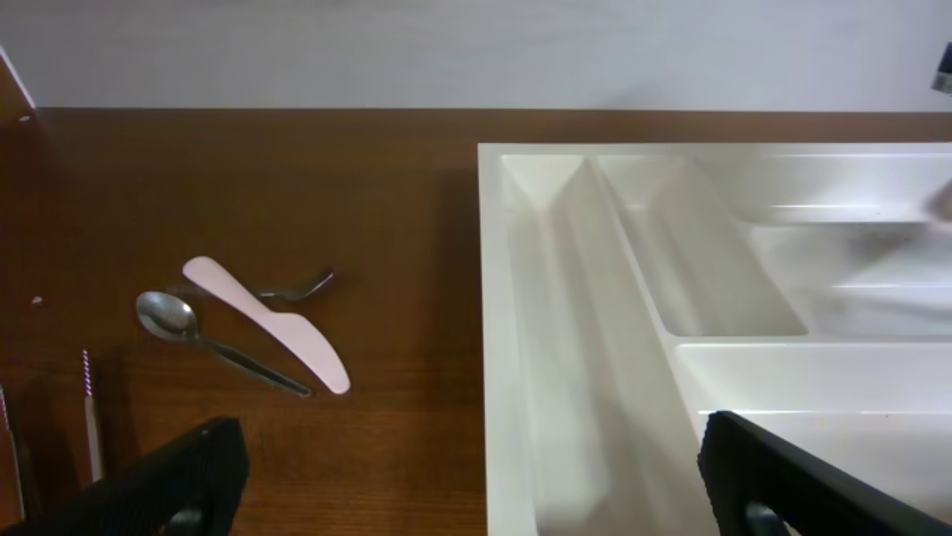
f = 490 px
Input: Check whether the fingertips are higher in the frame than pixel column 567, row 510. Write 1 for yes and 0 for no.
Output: 1
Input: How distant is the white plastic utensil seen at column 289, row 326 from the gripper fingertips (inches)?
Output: 9.9 in
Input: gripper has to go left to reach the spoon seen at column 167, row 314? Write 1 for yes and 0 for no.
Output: 1
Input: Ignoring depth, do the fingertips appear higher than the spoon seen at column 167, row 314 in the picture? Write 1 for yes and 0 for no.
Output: 0
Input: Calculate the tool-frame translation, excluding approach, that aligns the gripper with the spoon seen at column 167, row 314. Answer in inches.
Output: left 7.9 in, down 3.6 in
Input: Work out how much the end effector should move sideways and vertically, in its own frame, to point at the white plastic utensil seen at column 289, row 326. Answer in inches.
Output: left 4.8 in, down 3.9 in
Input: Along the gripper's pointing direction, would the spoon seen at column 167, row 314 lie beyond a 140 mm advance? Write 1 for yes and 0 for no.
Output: 1
